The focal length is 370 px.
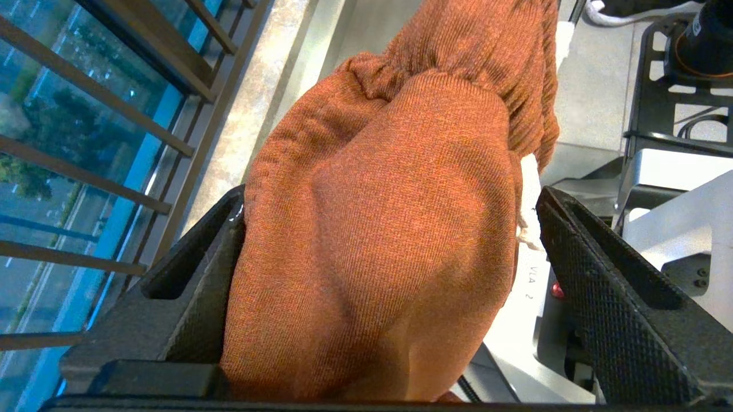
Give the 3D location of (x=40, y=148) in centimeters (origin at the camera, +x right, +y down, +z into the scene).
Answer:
(-48.6, -9.7, 55.3)

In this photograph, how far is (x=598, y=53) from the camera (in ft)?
3.551

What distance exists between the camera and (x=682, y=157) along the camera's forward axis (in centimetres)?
49.2

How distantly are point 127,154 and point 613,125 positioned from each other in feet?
3.877

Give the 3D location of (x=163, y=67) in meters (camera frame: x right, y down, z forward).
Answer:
(-0.395, -0.284, 0.724)

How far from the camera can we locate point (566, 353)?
0.650 metres

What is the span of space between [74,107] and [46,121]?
0.157 feet

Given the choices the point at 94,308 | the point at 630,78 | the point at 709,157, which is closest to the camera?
the point at 709,157

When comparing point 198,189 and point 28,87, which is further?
point 198,189

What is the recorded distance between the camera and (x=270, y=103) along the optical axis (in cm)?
91.2

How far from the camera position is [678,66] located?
0.517 metres

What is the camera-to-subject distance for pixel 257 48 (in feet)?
3.195

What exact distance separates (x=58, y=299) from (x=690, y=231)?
0.878m

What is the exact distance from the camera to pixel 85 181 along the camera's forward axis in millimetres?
590

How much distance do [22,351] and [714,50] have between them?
1.083 m

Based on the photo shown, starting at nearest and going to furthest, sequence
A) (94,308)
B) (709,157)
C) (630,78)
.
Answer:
(709,157), (94,308), (630,78)

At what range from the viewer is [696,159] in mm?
487

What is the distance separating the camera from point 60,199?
1.956 feet

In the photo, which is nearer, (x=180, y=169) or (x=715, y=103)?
(x=715, y=103)

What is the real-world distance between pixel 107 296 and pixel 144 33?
0.483 m

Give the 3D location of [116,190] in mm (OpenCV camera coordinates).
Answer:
(-426, -39, 635)

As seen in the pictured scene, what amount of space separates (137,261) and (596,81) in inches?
49.30

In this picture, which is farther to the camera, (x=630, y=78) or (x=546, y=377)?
(x=630, y=78)
